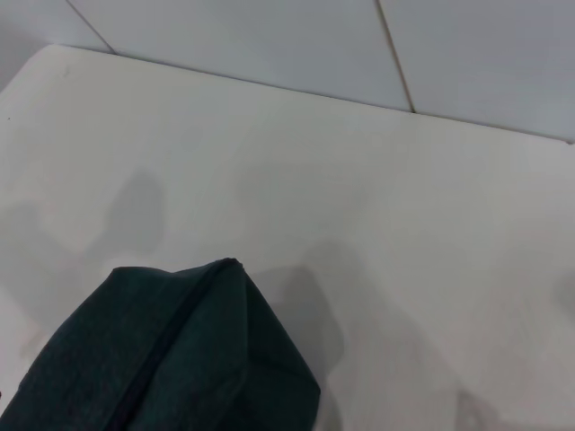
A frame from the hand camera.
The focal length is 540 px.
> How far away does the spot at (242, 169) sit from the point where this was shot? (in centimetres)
46.1 cm
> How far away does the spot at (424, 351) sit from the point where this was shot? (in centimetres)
32.7 cm
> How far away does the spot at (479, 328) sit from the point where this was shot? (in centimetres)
32.2 cm
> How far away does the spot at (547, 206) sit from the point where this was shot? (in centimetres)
34.1 cm
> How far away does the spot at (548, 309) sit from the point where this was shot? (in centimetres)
31.3 cm
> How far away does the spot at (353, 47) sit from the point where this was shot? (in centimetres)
36.8 cm
